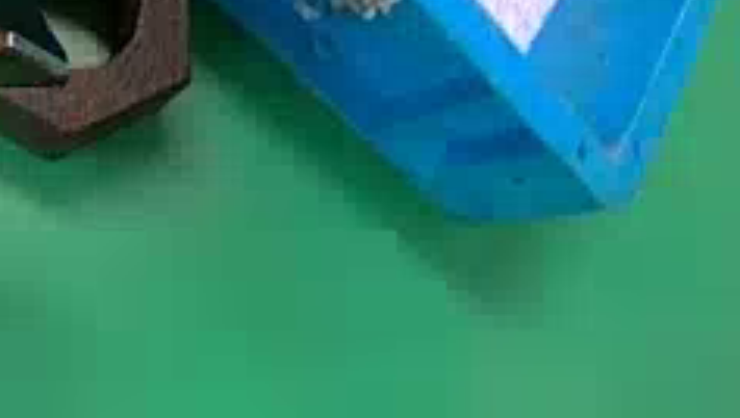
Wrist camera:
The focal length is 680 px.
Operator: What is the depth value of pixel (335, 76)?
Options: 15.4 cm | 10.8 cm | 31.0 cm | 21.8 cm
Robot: 31.0 cm
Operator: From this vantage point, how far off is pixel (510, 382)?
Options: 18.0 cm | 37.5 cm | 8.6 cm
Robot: 37.5 cm
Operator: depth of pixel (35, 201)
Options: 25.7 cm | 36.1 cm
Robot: 25.7 cm
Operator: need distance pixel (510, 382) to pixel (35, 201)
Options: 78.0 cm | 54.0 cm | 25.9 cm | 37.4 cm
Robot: 25.9 cm
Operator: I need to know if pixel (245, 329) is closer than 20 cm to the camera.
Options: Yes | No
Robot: No
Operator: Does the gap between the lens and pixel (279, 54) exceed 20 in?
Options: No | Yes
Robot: No
